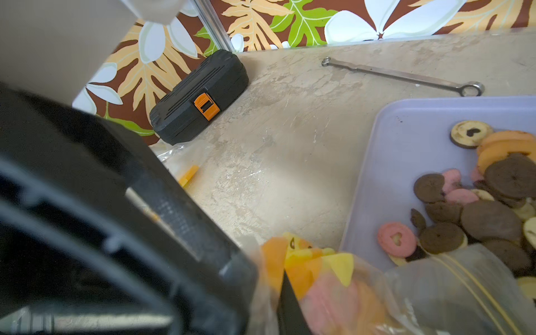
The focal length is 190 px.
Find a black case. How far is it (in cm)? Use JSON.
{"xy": [220, 79], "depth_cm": 40.9}
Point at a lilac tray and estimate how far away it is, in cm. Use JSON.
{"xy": [410, 149], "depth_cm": 22.0}
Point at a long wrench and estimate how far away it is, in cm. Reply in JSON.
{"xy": [442, 84], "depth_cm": 23.9}
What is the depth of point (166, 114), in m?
0.417
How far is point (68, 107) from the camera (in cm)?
6.4
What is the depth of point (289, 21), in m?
0.457
